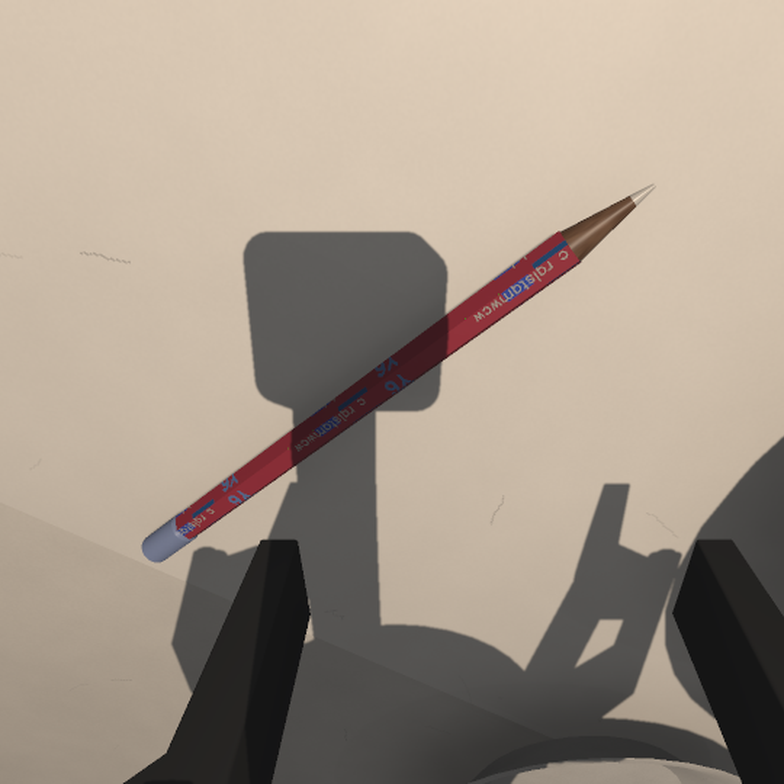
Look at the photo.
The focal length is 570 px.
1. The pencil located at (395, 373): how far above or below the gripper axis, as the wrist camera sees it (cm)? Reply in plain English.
A correction of 2.2 cm up.
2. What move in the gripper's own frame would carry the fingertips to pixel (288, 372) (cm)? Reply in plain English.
Roughly 4.2 cm left, 1.9 cm up and 4.1 cm forward.
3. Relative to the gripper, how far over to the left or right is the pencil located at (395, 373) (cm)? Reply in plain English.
1.8 cm left, roughly.
